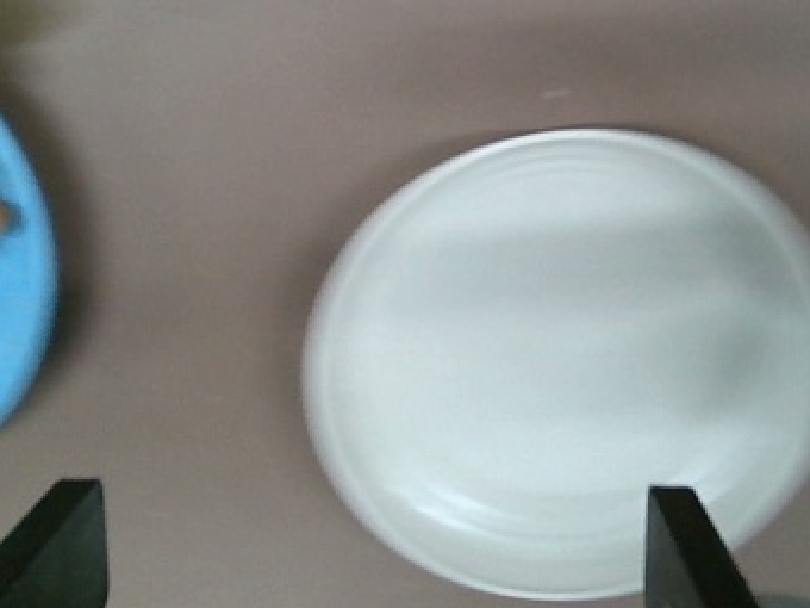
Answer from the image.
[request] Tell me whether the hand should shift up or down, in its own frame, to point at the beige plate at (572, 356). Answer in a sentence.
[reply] In the gripper's own frame, the vertical direction toward the beige plate at (572, 356) is down.
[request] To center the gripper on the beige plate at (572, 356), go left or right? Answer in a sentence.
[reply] Compared with the jaws, the beige plate at (572, 356) is off to the right.
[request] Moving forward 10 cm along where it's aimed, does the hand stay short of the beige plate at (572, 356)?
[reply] yes
